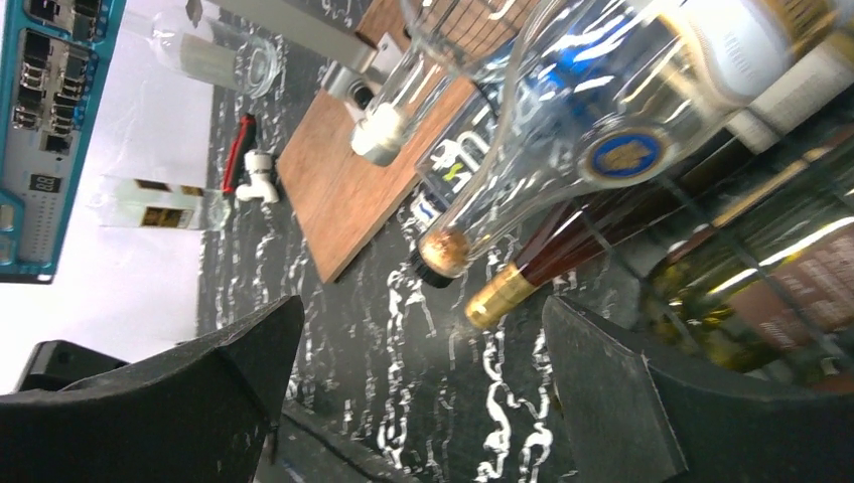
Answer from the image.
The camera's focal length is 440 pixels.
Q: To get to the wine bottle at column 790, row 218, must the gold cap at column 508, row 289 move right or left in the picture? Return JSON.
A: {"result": "right"}
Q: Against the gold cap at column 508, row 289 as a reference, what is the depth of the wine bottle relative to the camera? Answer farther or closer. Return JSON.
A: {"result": "closer"}
